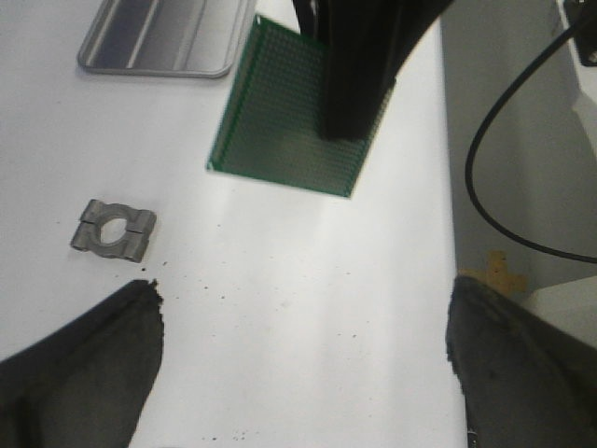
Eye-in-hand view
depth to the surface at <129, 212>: 34 cm
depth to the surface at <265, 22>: 15 cm
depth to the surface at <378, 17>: 16 cm
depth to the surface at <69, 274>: 33 cm
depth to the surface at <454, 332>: 10 cm
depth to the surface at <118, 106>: 41 cm
